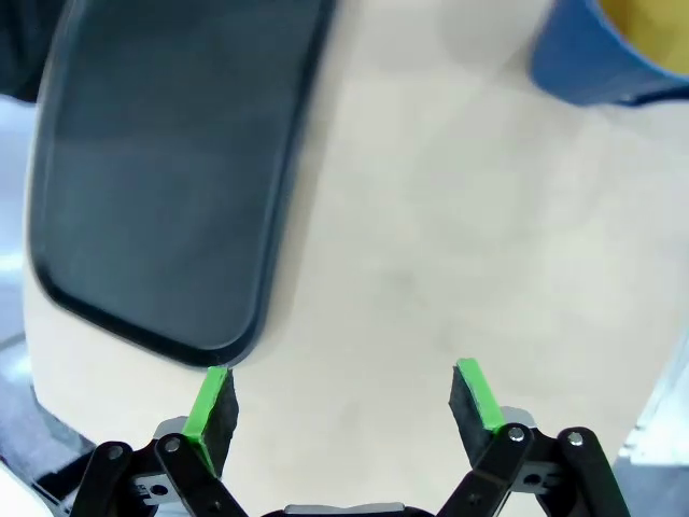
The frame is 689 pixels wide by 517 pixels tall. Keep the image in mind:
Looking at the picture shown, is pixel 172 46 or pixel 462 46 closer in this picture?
pixel 462 46

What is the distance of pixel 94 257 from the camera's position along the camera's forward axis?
0.286 metres

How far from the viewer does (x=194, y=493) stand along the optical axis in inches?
2.92

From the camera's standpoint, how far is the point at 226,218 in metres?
0.255

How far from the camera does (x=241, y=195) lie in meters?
0.250

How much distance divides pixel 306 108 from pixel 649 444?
20.76 inches

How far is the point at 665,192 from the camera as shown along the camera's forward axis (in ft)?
0.648

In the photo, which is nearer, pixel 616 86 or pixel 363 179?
pixel 616 86

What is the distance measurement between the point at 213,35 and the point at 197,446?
0.259 m

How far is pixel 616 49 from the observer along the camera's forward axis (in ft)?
0.328

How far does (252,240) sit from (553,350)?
21.7cm

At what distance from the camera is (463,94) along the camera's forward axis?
0.705ft

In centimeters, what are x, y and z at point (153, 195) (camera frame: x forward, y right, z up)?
(26.4, -14.2, 5.1)

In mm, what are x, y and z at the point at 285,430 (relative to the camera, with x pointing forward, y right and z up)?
(285, -45, -130)

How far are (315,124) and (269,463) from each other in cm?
26.7

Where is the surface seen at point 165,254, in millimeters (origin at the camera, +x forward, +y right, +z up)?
(270, -133, 7)

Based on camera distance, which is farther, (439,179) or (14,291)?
(14,291)

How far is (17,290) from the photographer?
4.790 ft

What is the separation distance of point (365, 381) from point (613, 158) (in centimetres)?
22.6

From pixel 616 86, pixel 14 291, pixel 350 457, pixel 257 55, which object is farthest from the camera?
pixel 14 291

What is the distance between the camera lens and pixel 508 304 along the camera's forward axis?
0.767 feet

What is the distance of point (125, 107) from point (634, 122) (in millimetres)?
371

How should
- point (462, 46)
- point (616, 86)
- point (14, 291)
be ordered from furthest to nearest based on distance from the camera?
1. point (14, 291)
2. point (462, 46)
3. point (616, 86)
